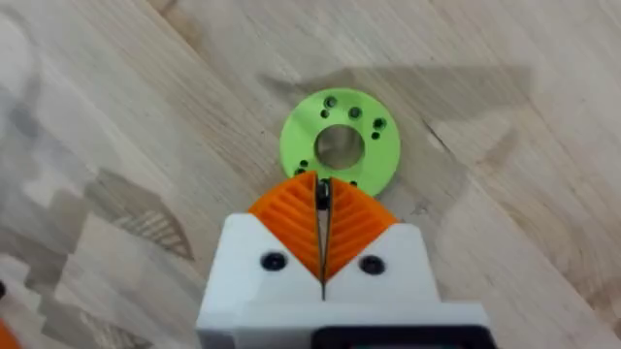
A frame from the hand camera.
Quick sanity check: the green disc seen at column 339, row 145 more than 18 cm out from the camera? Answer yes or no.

yes

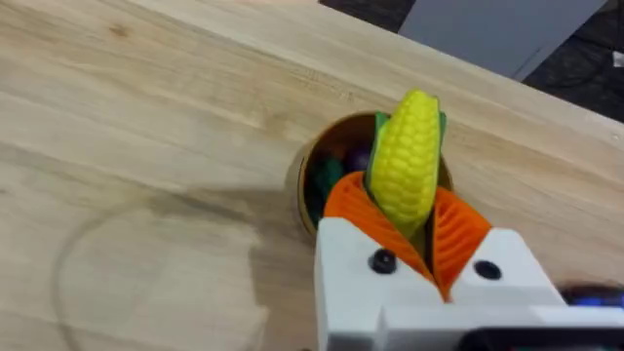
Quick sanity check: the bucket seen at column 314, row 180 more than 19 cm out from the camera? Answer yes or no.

yes

